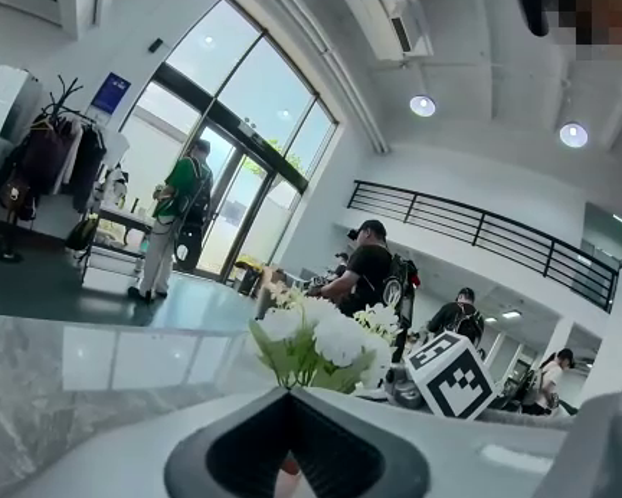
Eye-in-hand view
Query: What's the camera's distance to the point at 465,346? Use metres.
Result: ~0.171 m
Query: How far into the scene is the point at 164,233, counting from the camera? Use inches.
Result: ~69.2 in
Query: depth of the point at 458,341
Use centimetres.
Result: ~17.9 cm
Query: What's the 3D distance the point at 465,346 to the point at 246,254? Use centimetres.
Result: ~412.5 cm
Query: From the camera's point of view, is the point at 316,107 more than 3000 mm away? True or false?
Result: true
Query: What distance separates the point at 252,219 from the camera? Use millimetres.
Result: ~3940 mm
